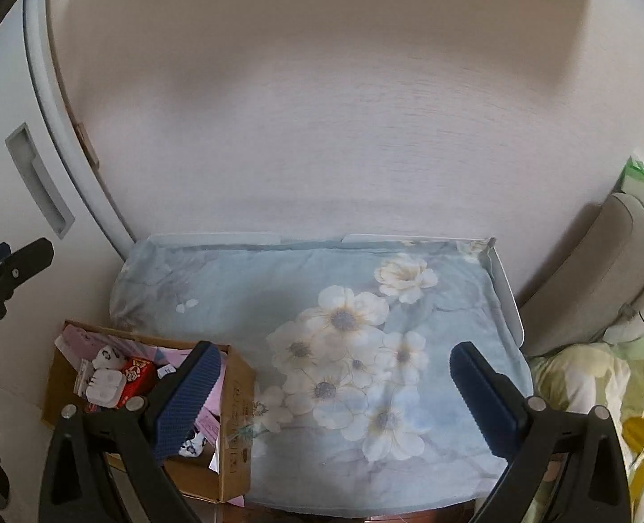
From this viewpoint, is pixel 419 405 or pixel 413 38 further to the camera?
pixel 419 405

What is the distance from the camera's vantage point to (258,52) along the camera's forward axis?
240 millimetres

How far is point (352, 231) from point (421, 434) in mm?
322

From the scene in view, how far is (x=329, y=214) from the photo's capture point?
1.385ft

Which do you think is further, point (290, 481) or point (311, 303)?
point (311, 303)

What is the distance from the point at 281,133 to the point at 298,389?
332 mm

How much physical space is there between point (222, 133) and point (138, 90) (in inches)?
6.34

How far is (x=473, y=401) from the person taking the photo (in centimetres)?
7.9

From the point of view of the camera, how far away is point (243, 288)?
0.440 meters

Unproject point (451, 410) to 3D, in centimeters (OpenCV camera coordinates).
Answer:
(17.1, 20.0, 30.0)

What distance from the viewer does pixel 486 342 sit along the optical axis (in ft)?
1.141

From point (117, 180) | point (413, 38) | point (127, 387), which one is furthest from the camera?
point (117, 180)

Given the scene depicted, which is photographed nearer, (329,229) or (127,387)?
(127,387)

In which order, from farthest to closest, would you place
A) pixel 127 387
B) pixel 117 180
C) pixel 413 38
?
pixel 117 180
pixel 127 387
pixel 413 38

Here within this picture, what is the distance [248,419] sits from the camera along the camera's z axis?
291 mm

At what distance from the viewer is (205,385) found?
3.64 inches

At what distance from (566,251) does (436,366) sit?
1.322 feet

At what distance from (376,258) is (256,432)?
0.321m

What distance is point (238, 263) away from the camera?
1.549 ft

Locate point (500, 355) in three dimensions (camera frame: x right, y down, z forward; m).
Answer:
(0.260, 0.139, 0.327)

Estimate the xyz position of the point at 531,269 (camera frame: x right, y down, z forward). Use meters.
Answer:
(0.451, 0.018, 0.472)

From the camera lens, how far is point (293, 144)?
336mm

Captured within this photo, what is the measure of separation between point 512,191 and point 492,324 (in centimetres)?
20.9
